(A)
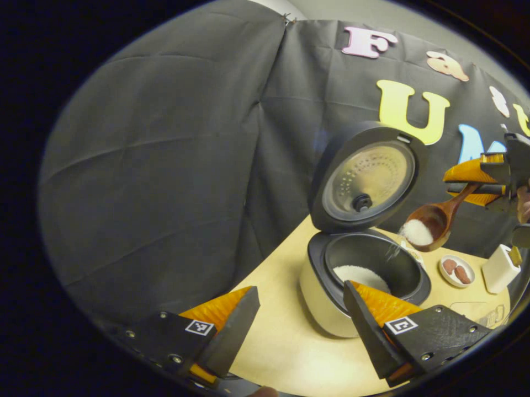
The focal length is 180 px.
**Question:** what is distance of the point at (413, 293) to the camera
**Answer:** 7.0 inches.

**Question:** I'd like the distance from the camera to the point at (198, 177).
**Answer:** 25.8 inches.

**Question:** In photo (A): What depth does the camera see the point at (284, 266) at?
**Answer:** 18.1 inches.

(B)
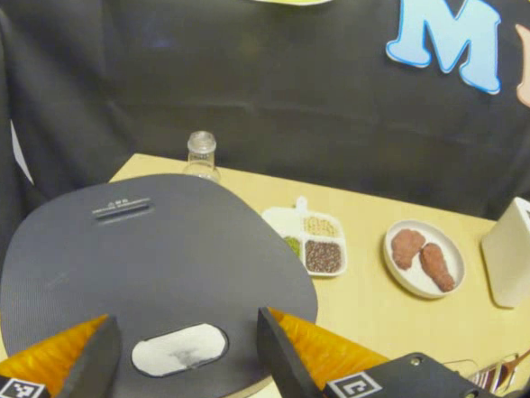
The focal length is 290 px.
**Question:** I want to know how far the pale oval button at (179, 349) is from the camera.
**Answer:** 5.9 inches.

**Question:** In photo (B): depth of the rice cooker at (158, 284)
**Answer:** 7.4 inches.

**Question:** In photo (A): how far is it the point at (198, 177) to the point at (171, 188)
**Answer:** 4.9 inches.

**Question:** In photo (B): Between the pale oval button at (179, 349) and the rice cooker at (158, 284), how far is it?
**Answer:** 2.3 inches.

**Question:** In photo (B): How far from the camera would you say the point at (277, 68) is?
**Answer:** 22.0 inches.

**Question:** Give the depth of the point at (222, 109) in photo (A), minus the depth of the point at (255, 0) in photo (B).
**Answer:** 6.4 inches.

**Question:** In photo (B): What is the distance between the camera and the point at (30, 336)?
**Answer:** 4.9 inches.

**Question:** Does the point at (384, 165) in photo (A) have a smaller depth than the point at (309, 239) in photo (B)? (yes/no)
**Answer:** Yes.

